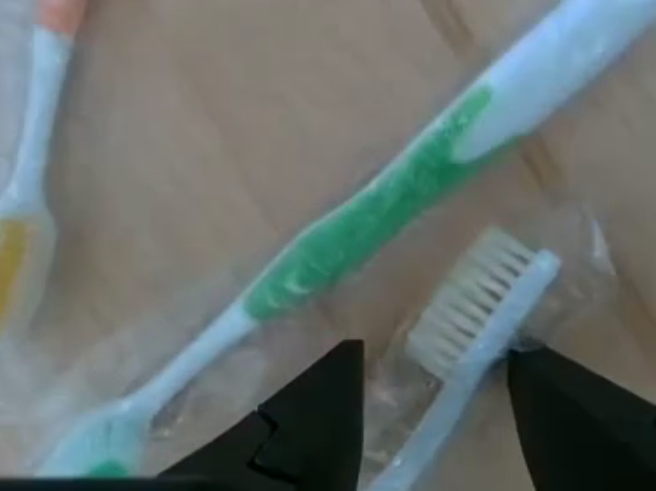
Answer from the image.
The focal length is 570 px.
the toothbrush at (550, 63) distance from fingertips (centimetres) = 5.7
